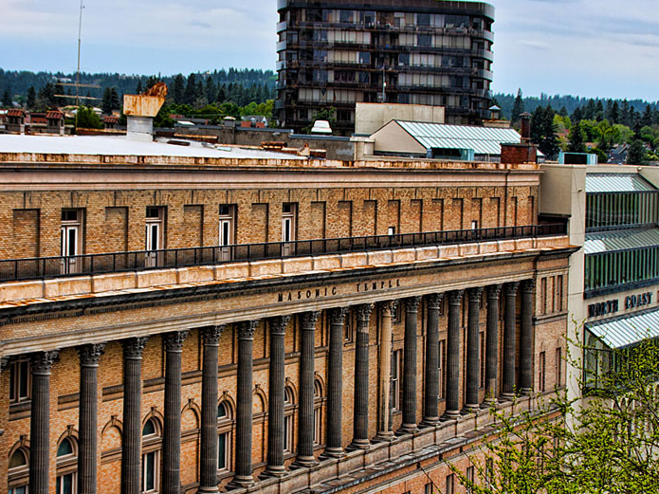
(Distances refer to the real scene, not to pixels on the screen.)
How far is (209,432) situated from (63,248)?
42.2ft

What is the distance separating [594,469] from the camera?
58.1 m

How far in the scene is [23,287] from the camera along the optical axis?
52.4 metres

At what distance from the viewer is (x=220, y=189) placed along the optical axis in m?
66.9

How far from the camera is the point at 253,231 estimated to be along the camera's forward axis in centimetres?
7004

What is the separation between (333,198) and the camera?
7649 cm

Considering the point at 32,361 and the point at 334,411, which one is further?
the point at 334,411

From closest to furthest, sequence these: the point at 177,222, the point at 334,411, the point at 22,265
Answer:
the point at 22,265, the point at 177,222, the point at 334,411

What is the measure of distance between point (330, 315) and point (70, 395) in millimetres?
21370

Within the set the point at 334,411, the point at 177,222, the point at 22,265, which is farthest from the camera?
the point at 334,411

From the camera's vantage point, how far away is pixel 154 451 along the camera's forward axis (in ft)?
208

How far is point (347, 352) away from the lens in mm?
78975

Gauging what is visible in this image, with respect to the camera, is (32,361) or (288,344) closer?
(32,361)

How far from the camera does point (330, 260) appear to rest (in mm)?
73276

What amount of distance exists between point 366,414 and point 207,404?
1634 centimetres

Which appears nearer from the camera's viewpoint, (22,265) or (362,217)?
(22,265)

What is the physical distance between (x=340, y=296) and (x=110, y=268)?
61.5 ft

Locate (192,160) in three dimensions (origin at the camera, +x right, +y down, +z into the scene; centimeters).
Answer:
(-640, -401, 6419)

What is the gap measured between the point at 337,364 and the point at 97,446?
70.2 ft

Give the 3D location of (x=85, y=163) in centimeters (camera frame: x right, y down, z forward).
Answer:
(-1016, -348, 5743)

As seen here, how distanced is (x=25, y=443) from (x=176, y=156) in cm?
1571

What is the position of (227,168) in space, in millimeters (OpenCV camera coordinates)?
(-4959, -3809, 66841)

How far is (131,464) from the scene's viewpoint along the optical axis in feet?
198
